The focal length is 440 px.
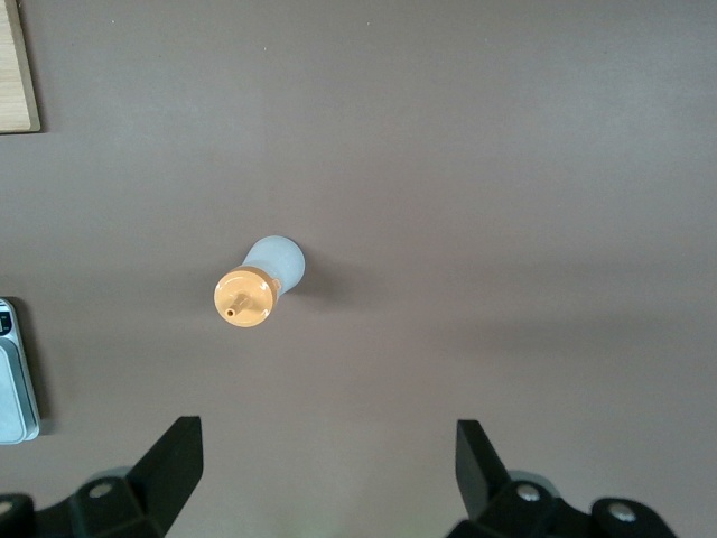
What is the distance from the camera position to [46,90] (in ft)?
1.67

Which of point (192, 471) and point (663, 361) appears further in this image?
point (663, 361)

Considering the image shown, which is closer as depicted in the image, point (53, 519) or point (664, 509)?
point (53, 519)

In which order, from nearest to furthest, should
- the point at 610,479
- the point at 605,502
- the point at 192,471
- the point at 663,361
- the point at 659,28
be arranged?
the point at 605,502 < the point at 192,471 < the point at 659,28 < the point at 663,361 < the point at 610,479

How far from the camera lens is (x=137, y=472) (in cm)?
11.5

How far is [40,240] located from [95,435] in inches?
11.10

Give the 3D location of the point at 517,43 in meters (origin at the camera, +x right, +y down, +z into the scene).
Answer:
(0.172, -0.251, 0.475)

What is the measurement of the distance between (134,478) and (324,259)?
430 millimetres

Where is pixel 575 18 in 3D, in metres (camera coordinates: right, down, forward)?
(0.233, -0.274, 0.467)

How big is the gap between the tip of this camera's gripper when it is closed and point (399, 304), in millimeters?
388

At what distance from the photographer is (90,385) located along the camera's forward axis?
593 millimetres

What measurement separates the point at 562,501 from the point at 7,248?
0.68 meters

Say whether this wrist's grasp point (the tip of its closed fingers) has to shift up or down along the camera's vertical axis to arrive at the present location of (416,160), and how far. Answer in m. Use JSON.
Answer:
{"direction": "up", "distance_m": 0.188}

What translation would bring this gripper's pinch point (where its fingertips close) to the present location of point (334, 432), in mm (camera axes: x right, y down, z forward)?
(-26, 161, 429)

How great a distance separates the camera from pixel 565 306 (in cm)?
53.9

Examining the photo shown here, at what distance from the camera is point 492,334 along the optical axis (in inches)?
21.70

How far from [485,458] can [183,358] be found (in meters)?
0.54

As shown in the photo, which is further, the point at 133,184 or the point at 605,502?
the point at 133,184

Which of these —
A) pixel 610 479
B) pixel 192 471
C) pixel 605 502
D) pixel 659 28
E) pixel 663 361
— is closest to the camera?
pixel 605 502

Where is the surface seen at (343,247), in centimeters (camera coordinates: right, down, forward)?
(-2.2, -2.9, 53.4)

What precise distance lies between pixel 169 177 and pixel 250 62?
0.549 feet

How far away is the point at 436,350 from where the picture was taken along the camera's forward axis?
55.9 centimetres

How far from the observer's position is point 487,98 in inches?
19.23

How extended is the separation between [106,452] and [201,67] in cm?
54.0

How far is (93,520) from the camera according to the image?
0.10 meters

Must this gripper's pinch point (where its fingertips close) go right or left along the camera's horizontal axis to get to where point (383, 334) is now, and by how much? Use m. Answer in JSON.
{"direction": "right", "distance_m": 0.039}

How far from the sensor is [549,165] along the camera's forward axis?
1.646 ft
